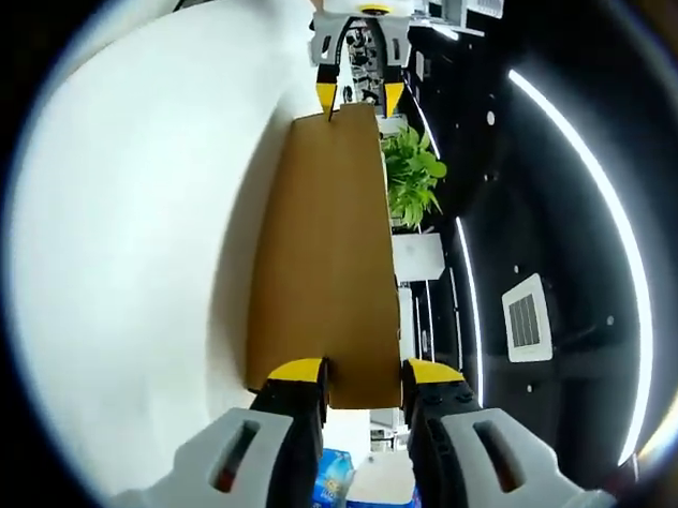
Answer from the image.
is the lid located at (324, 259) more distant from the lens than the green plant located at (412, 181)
no
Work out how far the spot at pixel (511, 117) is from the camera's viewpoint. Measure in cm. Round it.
184
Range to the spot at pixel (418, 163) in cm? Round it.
68
